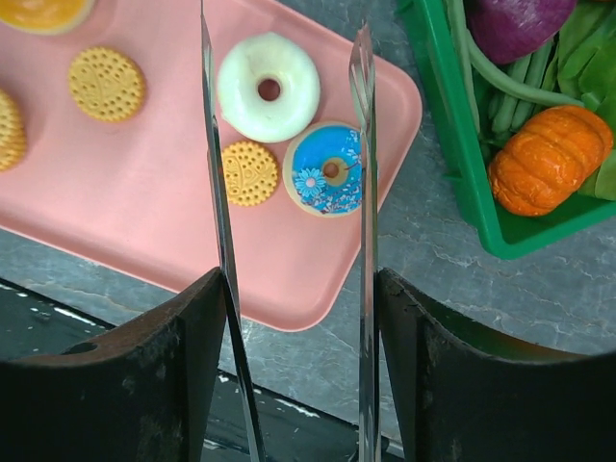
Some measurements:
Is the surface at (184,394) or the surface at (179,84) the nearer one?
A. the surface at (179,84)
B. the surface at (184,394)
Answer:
B
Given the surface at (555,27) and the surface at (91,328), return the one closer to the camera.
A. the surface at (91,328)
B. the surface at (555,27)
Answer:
B
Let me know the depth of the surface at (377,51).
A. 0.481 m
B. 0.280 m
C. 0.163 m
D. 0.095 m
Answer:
B
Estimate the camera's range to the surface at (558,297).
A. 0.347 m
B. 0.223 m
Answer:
A
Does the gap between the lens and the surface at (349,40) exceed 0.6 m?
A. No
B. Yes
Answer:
A
